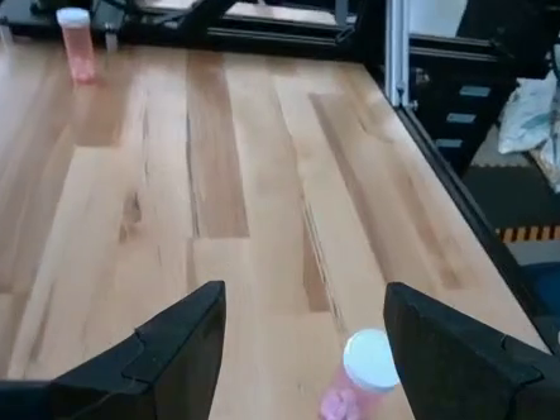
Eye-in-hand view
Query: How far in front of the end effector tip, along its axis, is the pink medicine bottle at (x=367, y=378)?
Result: 39 millimetres
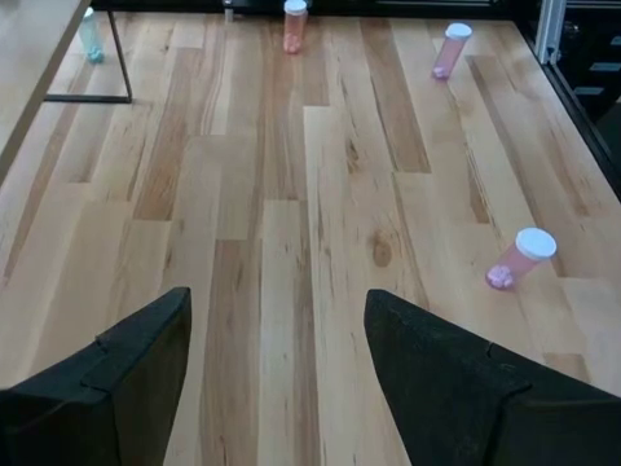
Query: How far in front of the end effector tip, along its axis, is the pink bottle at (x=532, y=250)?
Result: 195 millimetres
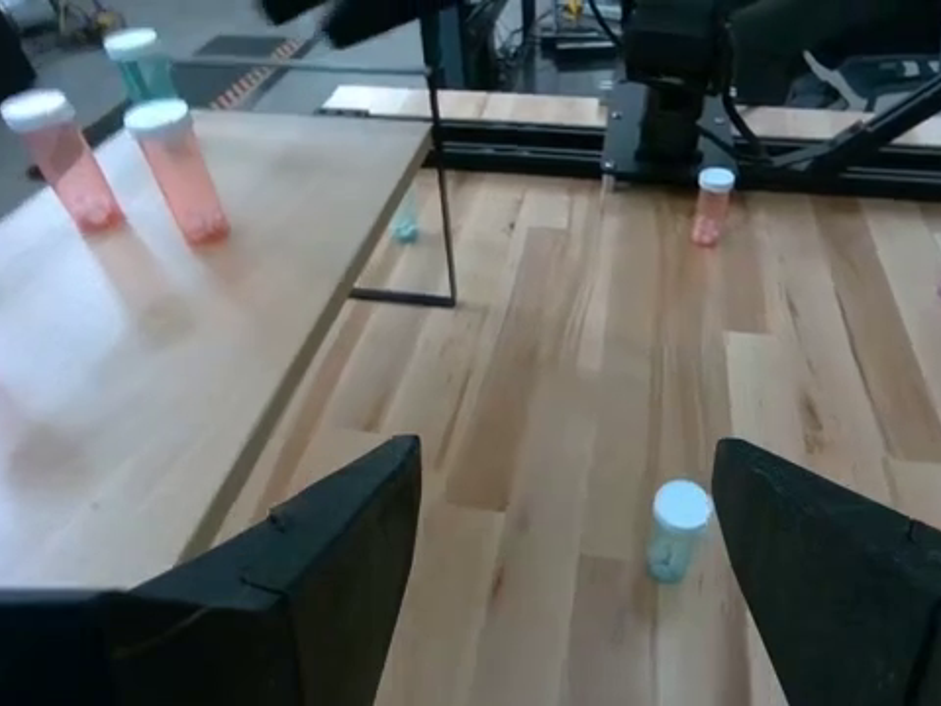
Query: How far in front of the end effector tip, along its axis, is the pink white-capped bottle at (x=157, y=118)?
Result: 222 millimetres
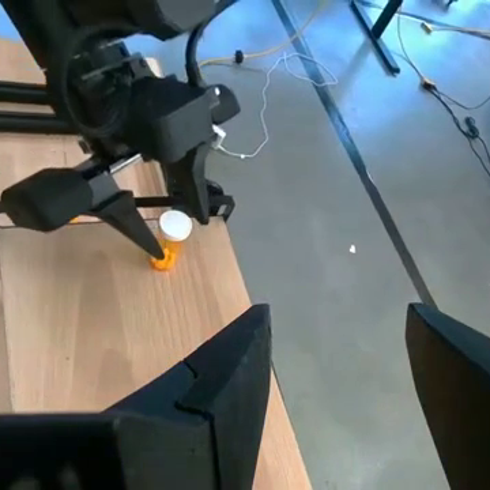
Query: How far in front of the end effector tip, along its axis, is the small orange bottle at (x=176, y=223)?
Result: 244 millimetres
